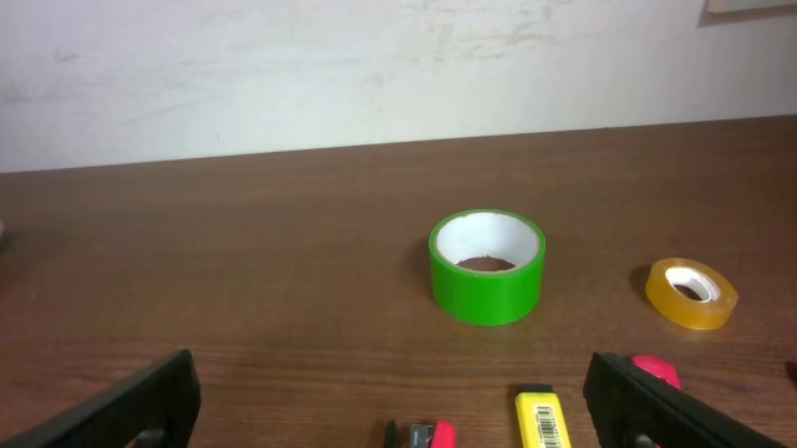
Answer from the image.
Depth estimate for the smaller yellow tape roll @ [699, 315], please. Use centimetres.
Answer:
28.0 centimetres
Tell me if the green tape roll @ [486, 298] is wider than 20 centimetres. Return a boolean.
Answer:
False
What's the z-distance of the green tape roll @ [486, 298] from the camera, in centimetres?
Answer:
29.4 centimetres
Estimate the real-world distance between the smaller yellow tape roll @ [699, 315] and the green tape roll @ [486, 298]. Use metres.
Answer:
0.148 metres
